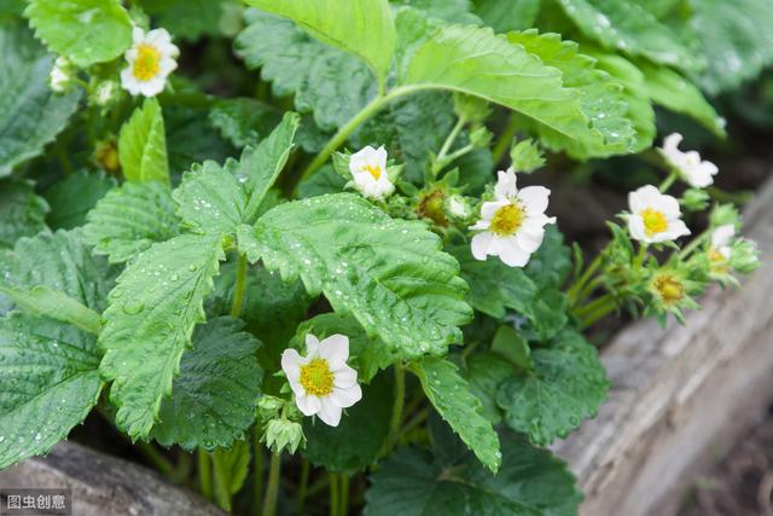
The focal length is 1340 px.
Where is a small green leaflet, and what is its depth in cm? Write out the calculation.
Pixel: (366, 268)
Opposite edges: (262, 215), (465, 322)
Size in pixels = sqrt((465 - 262)^2 + (322 - 215)^2) = 229 px
Actual size ≈ 6.2 cm
Distance from the camera = focal length * actual size / size in pixels = 1340 * 6.2 / 229 = 36.3 cm
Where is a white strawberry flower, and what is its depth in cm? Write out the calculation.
Pixel: (511, 221)
Opposite edges: (497, 255), (528, 186)
Size in pixels = sqrt((528 - 497)^2 + (255 - 186)^2) = 76 px
Actual size ≈ 2.3 cm
Distance from the camera = focal length * actual size / size in pixels = 1340 * 2.3 / 76 = 40.6 cm
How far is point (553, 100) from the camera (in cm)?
39.3
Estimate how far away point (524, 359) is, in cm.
44.5
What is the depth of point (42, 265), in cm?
42.6
